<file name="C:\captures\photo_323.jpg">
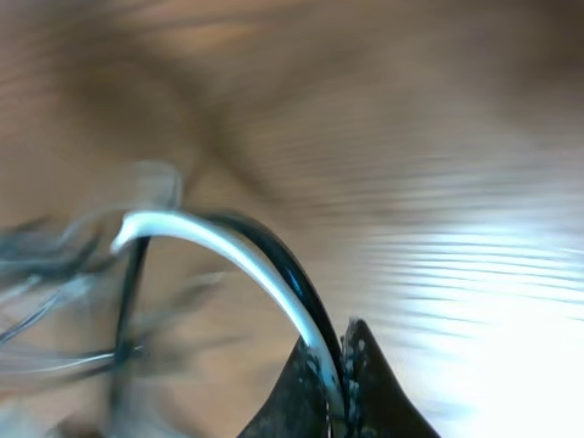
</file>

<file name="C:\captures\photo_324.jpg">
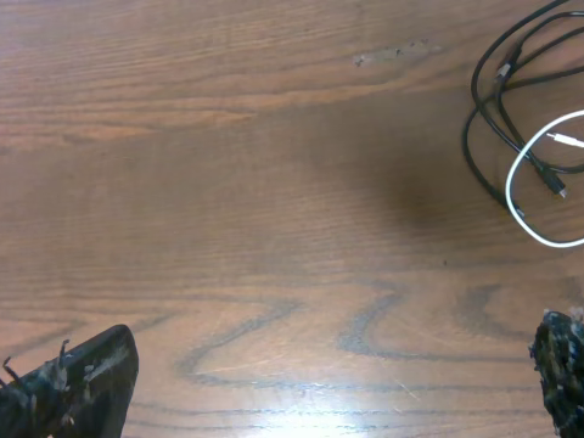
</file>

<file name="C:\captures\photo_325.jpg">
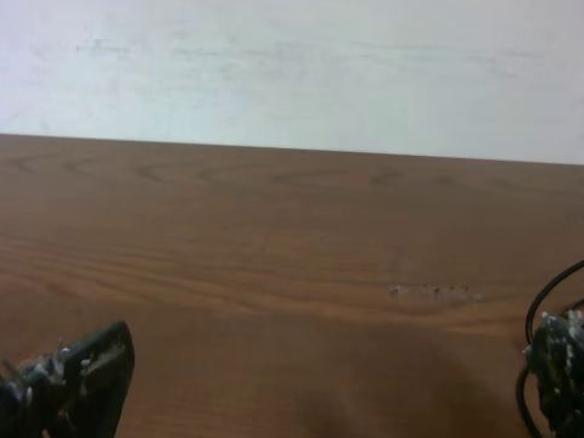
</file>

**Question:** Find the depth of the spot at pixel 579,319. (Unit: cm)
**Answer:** 30.3 centimeters

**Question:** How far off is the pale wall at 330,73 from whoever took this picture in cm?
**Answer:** 54.4 centimeters

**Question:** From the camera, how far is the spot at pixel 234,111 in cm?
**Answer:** 60.0 centimeters

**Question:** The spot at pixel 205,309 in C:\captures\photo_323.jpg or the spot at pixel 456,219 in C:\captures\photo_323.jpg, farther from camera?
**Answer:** The spot at pixel 205,309 in C:\captures\photo_323.jpg

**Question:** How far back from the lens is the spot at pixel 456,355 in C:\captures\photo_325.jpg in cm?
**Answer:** 28.3 centimeters

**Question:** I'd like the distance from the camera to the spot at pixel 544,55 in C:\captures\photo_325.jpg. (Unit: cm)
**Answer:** 47.9 centimeters

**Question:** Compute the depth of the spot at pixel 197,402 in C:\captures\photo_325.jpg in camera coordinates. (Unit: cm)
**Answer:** 26.6 centimeters

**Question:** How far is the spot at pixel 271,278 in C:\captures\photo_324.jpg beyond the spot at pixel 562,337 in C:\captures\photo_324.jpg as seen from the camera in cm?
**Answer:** 25.7 centimeters

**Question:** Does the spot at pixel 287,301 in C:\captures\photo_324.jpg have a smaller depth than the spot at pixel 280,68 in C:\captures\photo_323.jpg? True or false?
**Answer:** False

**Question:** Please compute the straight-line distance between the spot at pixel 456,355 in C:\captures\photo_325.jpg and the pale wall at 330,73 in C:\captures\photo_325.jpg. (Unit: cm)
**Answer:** 40.6 centimeters

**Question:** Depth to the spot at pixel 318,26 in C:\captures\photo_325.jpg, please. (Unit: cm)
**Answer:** 51.6 centimeters

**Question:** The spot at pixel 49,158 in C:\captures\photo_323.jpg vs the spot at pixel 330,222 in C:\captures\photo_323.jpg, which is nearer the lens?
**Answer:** The spot at pixel 330,222 in C:\captures\photo_323.jpg

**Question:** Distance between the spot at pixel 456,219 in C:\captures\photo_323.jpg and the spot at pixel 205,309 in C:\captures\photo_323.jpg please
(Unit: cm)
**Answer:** 17.9 centimeters

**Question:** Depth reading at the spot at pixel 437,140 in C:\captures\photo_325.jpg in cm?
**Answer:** 56.2 centimeters

